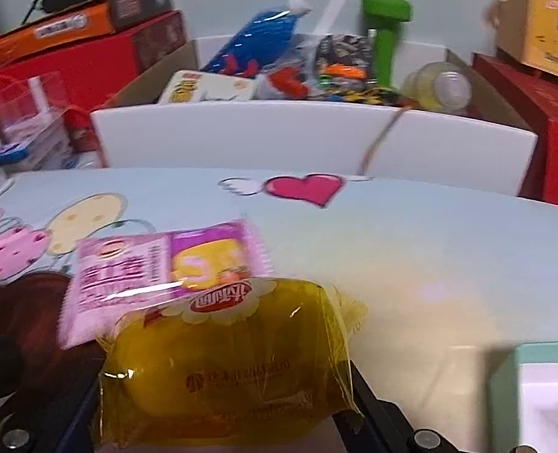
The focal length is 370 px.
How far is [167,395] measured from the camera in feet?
0.290

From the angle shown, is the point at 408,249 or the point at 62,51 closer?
the point at 408,249

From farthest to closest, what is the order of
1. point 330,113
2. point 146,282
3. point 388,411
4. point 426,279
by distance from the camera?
point 330,113, point 426,279, point 146,282, point 388,411

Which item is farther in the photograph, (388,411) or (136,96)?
(136,96)

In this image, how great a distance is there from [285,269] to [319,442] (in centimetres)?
9.6

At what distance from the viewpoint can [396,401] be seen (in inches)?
5.68

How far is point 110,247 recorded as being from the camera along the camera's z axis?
0.558ft

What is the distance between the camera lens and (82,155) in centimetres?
48.5

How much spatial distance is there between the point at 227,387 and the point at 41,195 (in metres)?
0.275

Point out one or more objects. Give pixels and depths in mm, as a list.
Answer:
- yellow snack packet (229, 358): 93 mm
- pale green tray (531, 364): 135 mm

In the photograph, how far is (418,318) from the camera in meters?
0.177

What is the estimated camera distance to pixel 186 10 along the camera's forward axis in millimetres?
531

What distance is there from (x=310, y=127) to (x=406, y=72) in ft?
1.099

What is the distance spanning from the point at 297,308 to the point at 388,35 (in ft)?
1.652

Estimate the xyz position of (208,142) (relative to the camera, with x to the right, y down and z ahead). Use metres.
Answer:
(-0.059, -0.074, 0.316)

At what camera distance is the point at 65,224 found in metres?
0.238

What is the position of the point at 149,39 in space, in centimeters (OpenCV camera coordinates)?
(-16.1, -25.5, 43.2)

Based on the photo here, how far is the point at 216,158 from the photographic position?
322 mm
